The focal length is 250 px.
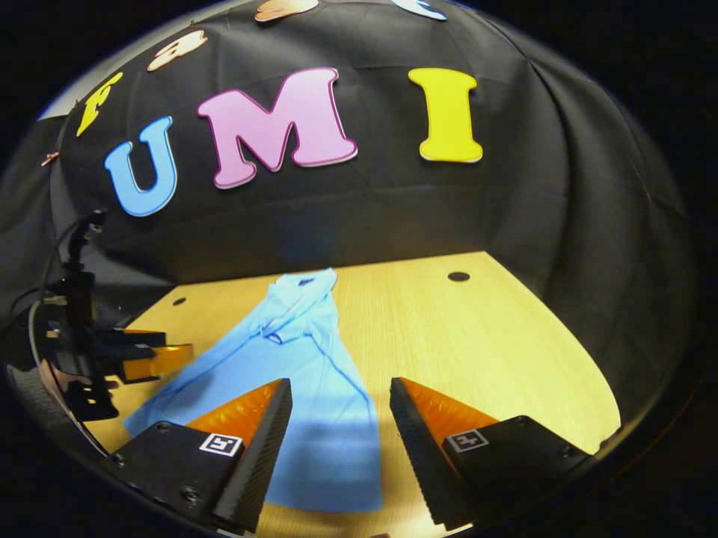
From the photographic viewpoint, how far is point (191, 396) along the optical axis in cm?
25.3

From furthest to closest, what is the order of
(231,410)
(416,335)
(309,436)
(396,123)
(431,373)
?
(396,123) > (416,335) > (431,373) > (309,436) > (231,410)

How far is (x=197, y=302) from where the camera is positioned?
1.946 feet

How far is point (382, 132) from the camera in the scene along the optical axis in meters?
0.461

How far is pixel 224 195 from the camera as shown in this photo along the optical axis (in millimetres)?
518

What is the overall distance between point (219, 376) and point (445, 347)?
35.6 cm

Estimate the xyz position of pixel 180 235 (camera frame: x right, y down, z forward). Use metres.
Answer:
(-0.534, -0.120, 0.574)

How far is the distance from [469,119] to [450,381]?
60.6 cm

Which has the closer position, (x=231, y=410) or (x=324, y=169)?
(x=231, y=410)

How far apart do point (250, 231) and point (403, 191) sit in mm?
412

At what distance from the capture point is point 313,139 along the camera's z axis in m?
0.464

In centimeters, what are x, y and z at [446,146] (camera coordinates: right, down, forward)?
(21.4, -32.5, 47.2)

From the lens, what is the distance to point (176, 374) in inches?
11.29

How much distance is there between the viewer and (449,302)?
0.425 m

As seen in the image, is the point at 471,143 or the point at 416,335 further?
the point at 471,143

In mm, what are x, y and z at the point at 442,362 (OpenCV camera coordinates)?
(116, 142, 291)

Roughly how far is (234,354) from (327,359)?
0.568 feet

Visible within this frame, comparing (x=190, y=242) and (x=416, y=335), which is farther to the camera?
(x=190, y=242)

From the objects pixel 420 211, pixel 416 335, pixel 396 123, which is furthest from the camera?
pixel 420 211

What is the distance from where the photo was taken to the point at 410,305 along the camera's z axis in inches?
17.35

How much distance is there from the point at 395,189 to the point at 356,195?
9.5 centimetres

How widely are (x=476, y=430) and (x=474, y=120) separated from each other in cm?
64.2

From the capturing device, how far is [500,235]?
59.6 cm
